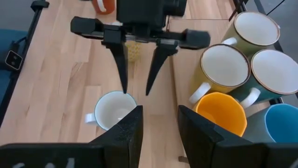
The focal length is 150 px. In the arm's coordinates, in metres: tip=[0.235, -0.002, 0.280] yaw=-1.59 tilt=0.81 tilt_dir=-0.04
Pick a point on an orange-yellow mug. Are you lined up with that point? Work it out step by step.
Orange-yellow mug: at (221, 114)
Spot straight below the gripper: (149, 144)
Error right in the image ≈ 0.151 m
Error up in the image ≈ 0.054 m
Image right, in the arm's axes = (cos(yaw), sin(yaw)) = (cos(-1.59), sin(-1.59)) = (-0.019, -1.000)
Image up, in the arm's axes = (-sin(yaw), cos(yaw)) = (1.000, -0.019)
Move = error right · image right + error up · image up = 0.151 · (-0.019, -1.000) + 0.054 · (1.000, -0.019) = (0.051, -0.152) m
Goal = tip + move = (0.235, -0.002) + (0.051, -0.152) = (0.286, -0.154) m
Length of the move = √(0.051² + (-0.152)²) = 0.160 m
Lined up (within 0.02 m)? 0.160 ≥ 0.02, so no
